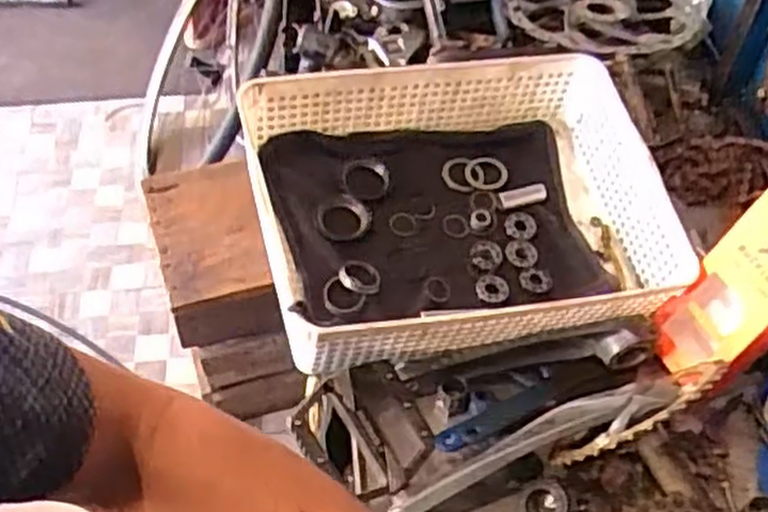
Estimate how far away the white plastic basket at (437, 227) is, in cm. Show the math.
Endpoints: (263, 244), (659, 171)
True size ~ 34.0 cm
Size in pixels = sqrt((659 - 263)**2 + (244 - 171)**2) = 403 px
Focal length ~ 810 px
Distance from the camera = focal length * true size / size in pixels = 810 * 34.0 / 403 = 68.3 cm
